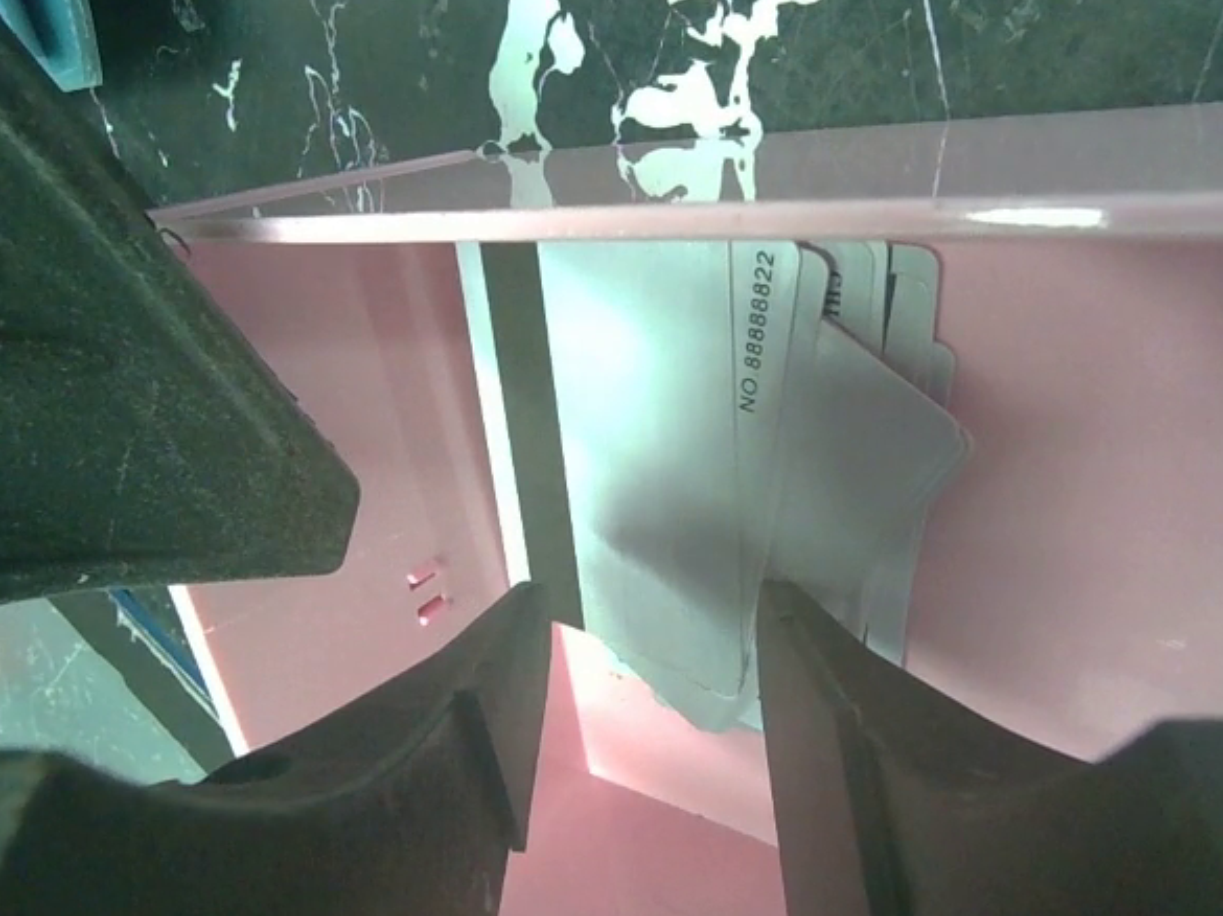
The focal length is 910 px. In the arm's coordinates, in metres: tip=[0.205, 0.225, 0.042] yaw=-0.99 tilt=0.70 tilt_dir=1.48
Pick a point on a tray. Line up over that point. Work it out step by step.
Tray: pixel (1136, 494)
Spot straight below the gripper: (662, 552)
Error right in the image ~ 0.070 m
Error up in the image ~ 0.026 m
Image right, in the arm's axes = (cos(yaw), sin(yaw)) = (cos(-0.99), sin(-0.99)) = (0.549, -0.836)
Image up, in the arm's axes = (-sin(yaw), cos(yaw)) = (0.836, 0.549)
Move = error right * image right + error up * image up = 0.070 * (0.549, -0.836) + 0.026 * (0.836, 0.549) = (0.060, -0.044) m
New position = tip + move = (0.205, 0.225) + (0.060, -0.044) = (0.265, 0.181) m
Distance to move = sqrt(0.060**2 + (-0.044)**2) = 0.074 m
Lined up to begin with (within 0.02 m)? 0.074 >= 0.02, so no
